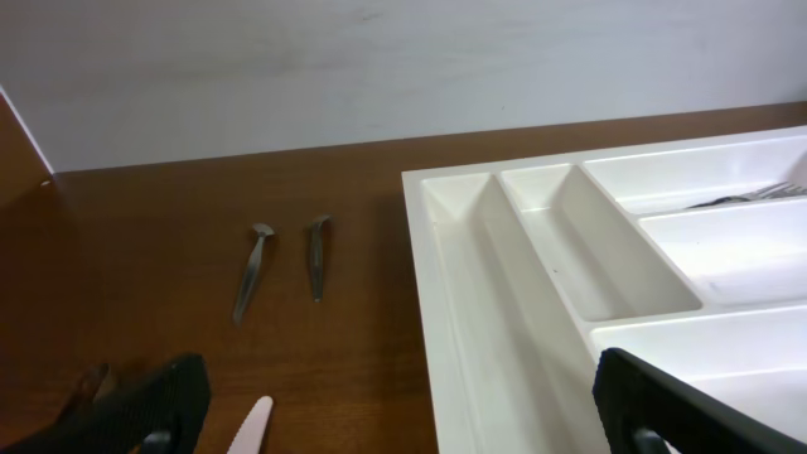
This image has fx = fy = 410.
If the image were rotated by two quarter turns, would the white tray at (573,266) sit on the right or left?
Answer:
left
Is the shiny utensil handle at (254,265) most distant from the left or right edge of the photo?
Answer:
right
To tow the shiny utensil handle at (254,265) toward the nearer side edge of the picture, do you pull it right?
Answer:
no
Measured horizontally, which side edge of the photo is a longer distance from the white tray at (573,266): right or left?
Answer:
left
